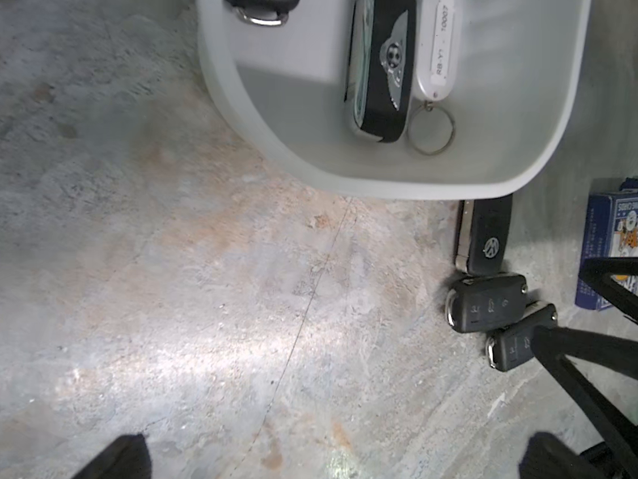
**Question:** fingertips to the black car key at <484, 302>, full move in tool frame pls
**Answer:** You'd move 0.096 m to the right, 0.058 m down and 0.134 m forward.

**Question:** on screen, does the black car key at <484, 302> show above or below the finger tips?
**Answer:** In the shot, the black car key at <484, 302> is above the finger tips.

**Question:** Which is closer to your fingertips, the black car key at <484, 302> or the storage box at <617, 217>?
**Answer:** Closest is the black car key.

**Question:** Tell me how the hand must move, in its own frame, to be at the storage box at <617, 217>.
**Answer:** The TCP reaches the storage box at <617, 217> after a tool-frame translation of 0.223 m to the right, 0.036 m down and 0.208 m forward.

